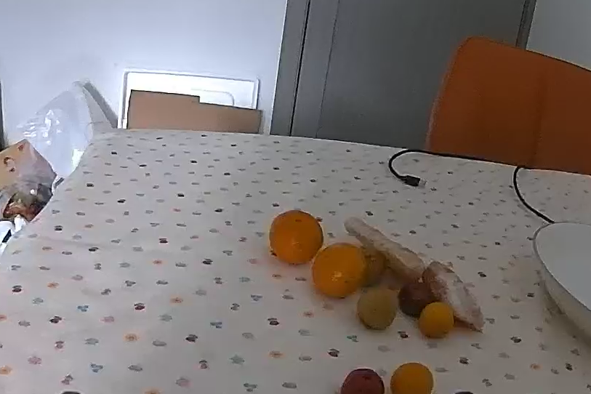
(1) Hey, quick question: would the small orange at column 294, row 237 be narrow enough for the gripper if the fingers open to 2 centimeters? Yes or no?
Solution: No.
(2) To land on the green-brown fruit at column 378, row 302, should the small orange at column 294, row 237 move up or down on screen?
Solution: Down.
